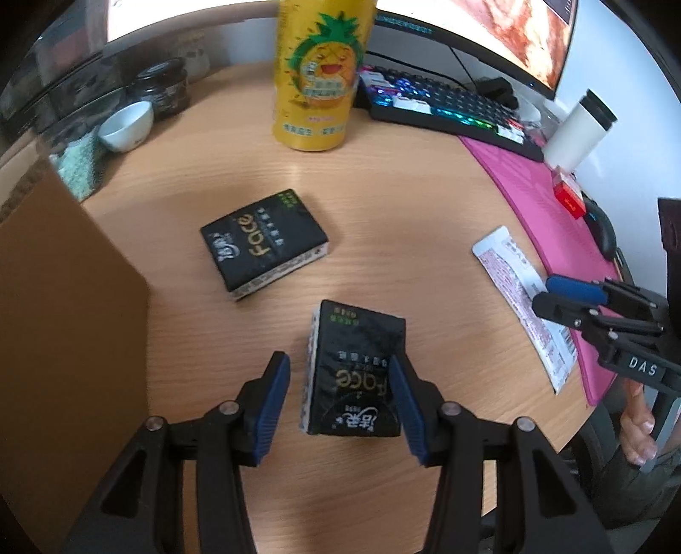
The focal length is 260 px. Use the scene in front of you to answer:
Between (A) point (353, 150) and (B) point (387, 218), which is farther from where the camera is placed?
(A) point (353, 150)

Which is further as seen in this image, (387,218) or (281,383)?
(387,218)

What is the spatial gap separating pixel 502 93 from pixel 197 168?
52.2cm

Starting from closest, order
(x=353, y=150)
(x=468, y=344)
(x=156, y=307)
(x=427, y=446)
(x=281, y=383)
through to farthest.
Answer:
(x=427, y=446) → (x=281, y=383) → (x=156, y=307) → (x=468, y=344) → (x=353, y=150)

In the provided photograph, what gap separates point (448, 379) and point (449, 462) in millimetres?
96

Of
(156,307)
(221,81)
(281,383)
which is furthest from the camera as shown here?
(221,81)

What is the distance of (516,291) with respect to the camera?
0.167 meters

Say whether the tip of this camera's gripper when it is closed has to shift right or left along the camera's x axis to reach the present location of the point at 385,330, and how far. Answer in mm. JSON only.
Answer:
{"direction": "right", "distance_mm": 22}

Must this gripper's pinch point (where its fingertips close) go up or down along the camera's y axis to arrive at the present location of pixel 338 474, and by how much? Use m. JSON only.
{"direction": "down", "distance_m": 0.061}

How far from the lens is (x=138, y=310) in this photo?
0.353 ft

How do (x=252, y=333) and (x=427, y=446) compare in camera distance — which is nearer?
(x=427, y=446)

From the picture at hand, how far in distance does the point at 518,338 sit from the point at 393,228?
12.6 cm

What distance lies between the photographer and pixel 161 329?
124 millimetres

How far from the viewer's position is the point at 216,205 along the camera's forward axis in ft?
0.529

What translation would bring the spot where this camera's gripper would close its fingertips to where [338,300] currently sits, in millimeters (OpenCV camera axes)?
(1, -28, 18)

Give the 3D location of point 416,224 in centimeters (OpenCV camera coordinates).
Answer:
(5.7, -4.6, 18.2)

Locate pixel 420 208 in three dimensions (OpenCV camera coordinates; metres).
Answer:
(0.064, -0.062, 0.190)

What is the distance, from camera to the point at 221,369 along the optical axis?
4.83 inches

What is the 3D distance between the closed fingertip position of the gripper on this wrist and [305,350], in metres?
0.017

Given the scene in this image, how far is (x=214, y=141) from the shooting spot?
18.9cm

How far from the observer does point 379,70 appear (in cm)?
24.3

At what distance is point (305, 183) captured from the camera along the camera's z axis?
0.181 meters

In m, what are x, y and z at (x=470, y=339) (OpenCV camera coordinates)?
(0.086, 0.033, 0.153)

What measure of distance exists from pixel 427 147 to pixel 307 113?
0.138 meters

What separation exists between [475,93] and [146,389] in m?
0.612

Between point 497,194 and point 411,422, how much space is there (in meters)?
0.251

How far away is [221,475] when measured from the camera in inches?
1.87
